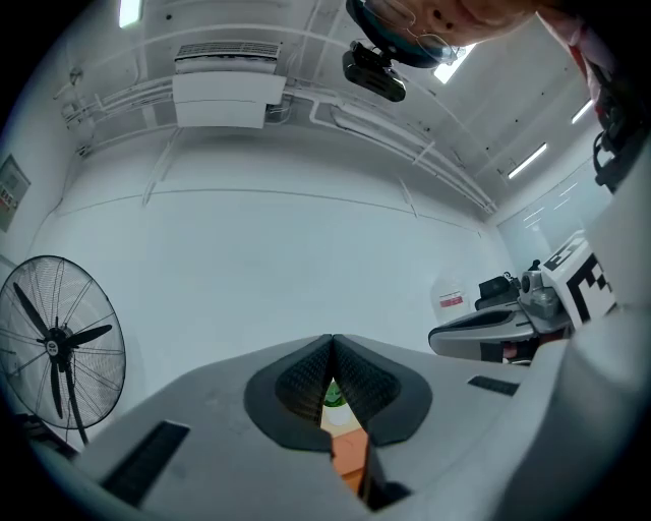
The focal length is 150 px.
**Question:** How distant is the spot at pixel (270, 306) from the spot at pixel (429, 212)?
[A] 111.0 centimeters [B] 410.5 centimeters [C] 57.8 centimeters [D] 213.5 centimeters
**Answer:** D

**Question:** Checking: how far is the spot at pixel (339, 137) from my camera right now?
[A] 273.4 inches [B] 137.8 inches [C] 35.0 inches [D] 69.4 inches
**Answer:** D

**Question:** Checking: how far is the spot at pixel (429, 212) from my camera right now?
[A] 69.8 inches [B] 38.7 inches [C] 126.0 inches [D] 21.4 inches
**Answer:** A

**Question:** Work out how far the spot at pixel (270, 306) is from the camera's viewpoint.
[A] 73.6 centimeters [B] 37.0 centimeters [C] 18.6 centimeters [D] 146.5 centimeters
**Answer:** A

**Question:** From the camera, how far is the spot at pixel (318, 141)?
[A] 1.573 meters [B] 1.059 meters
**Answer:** A

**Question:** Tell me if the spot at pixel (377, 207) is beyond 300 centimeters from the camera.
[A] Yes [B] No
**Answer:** B

